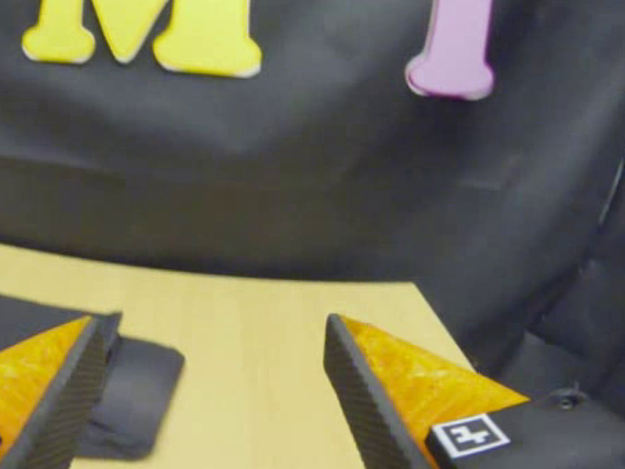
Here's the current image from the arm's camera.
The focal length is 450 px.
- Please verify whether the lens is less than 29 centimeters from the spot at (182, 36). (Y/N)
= N.
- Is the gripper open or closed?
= The gripper is open, with a wide gap between its fingers.
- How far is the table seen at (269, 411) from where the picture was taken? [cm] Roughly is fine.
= 47
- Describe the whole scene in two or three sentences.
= A gripper with black and orange fingers reaches over a light wood-coloured surface, and a black-and-white square marker is attached near the right finger. A dark object lies on the surface at the left. Behind it hangs a black sheet with yellow and pink-purple letter shapes along the top, cut off by the edge of the picture.
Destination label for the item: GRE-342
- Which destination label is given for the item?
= GRE-342
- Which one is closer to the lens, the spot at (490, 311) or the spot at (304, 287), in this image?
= spot at (304, 287)
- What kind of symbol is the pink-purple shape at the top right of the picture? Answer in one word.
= Letter
